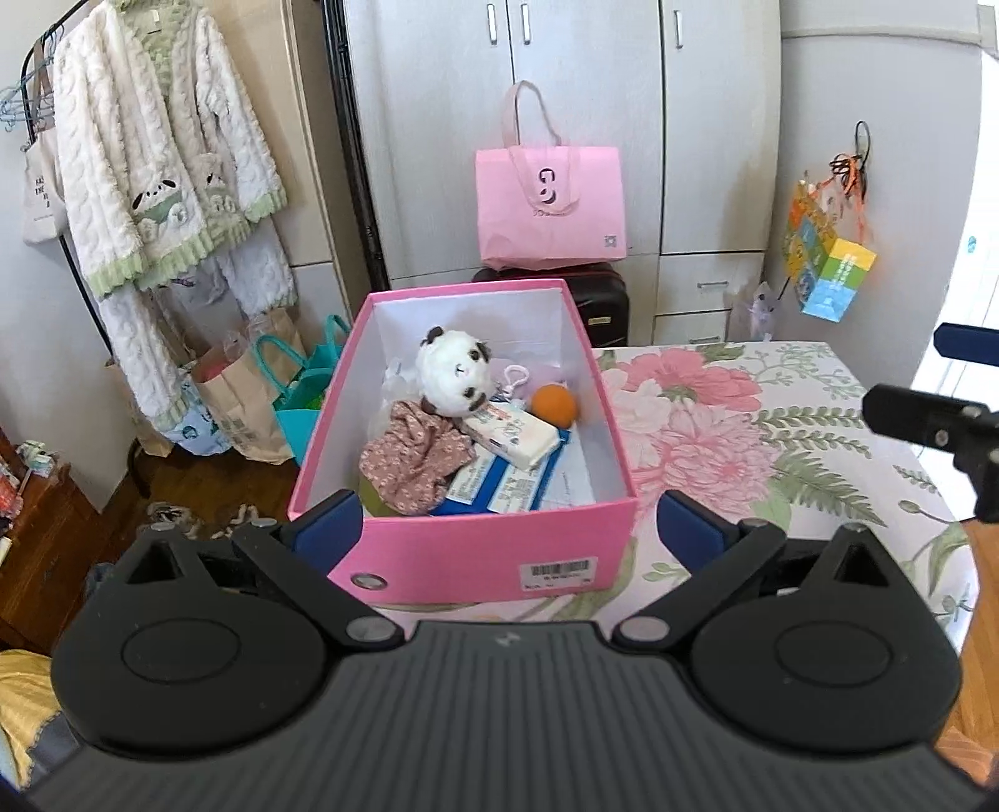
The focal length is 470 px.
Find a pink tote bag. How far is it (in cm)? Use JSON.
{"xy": [549, 204], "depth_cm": 93.5}
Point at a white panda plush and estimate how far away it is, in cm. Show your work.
Position in the image: (452, 362)
Endpoints: (449, 330), (460, 417)
Span in the image = sqrt((460 - 449)**2 + (417 - 330)**2) = 88 px
Physical span ~ 7.5 cm
Distance = focal length * physical span / span in the image = 470 * 7.5 / 88 = 40.1 cm
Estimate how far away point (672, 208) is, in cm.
107.0
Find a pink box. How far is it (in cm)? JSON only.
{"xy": [431, 559], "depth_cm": 26.9}
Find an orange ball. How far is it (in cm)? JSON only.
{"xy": [553, 404], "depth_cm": 41.9}
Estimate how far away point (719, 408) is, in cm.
45.8
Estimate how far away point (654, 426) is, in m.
0.45
